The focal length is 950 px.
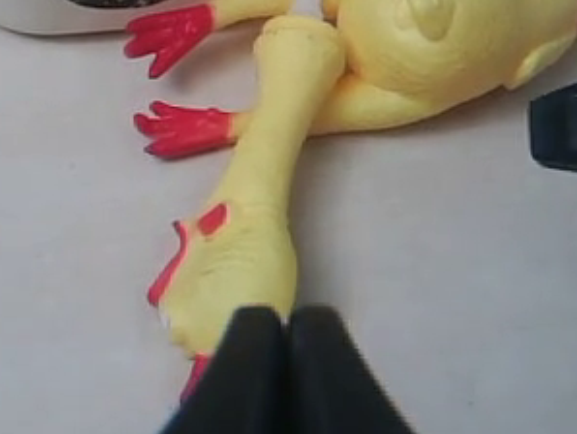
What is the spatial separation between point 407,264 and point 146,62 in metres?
0.152

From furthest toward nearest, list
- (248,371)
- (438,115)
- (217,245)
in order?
(438,115) > (217,245) > (248,371)

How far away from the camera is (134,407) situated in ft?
1.189

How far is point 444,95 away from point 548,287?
3.78 inches

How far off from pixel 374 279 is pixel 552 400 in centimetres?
8.6

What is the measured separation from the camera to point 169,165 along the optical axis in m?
0.416

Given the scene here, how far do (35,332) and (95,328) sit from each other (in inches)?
0.88

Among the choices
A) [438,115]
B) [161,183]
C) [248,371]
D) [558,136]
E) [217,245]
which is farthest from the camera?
[438,115]

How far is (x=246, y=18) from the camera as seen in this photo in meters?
0.424

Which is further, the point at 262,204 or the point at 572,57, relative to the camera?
the point at 572,57

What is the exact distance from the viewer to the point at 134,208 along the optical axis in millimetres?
402

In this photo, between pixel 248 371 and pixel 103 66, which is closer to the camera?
pixel 248 371

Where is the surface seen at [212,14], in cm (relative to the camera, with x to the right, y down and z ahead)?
(-3.4, -8.9, 41.4)

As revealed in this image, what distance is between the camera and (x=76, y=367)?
0.364 m

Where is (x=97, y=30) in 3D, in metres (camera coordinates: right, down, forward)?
(-0.087, -0.085, 0.428)

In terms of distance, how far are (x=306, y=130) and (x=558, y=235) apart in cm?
13.2

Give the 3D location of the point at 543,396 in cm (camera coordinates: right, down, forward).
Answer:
(10.4, 7.2, 40.1)

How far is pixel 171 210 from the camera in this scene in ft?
1.330

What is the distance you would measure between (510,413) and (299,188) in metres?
0.126

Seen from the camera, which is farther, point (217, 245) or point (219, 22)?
point (219, 22)

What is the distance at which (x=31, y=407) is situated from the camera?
0.353 metres

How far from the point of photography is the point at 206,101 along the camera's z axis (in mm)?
436

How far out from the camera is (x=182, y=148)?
0.404 meters
